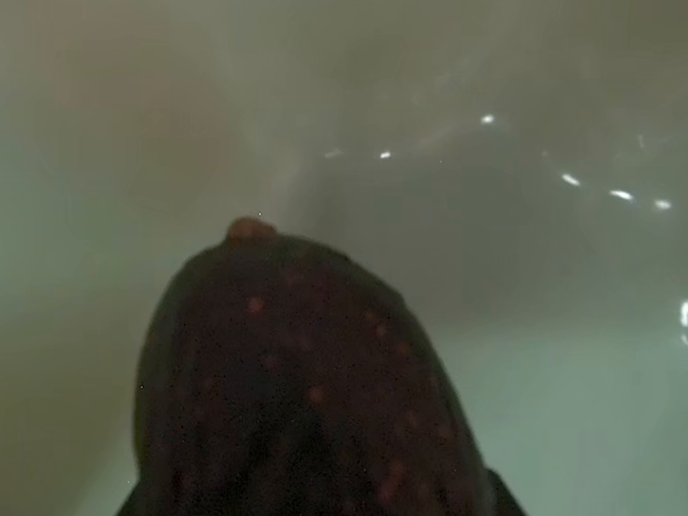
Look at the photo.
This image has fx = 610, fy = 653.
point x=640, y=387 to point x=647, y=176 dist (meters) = 0.048
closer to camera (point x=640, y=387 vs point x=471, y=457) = point x=471, y=457
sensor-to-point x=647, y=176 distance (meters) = 0.128
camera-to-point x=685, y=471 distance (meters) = 0.150
